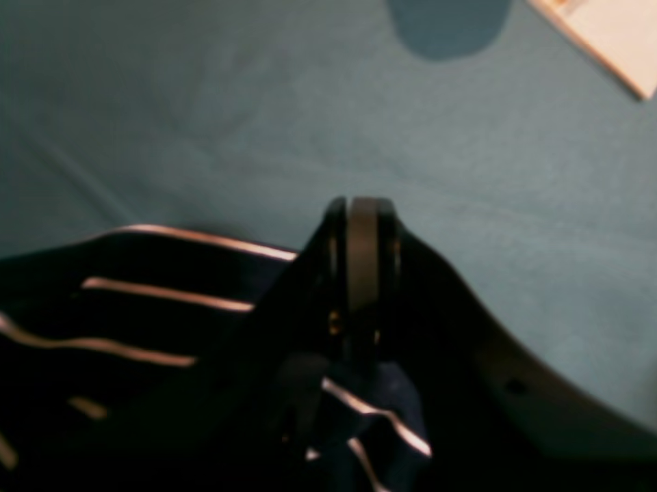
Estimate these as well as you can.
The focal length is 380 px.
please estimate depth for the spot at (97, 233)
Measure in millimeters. 158 mm
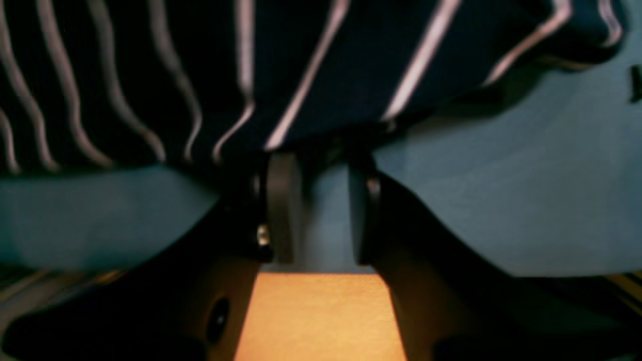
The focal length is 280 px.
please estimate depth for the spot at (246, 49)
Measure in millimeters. 123 mm
